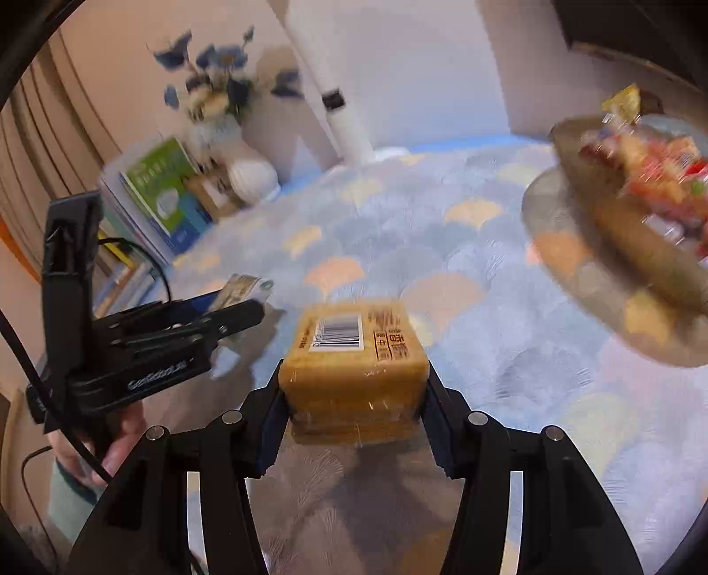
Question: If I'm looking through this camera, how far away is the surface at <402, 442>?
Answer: Along the camera's viewing axis, the surface at <402, 442> is 13.0 centimetres out.

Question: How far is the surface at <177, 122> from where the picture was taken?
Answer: From the lens, the surface at <177, 122> is about 44.9 centimetres away.

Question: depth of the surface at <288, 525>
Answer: From where the picture was taken, the surface at <288, 525> is about 11.3 centimetres away.

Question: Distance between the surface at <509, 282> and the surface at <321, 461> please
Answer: The surface at <509, 282> and the surface at <321, 461> sit about 16.7 centimetres from each other.

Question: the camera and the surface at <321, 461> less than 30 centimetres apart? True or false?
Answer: true

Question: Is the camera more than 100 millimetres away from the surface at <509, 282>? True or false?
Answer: true

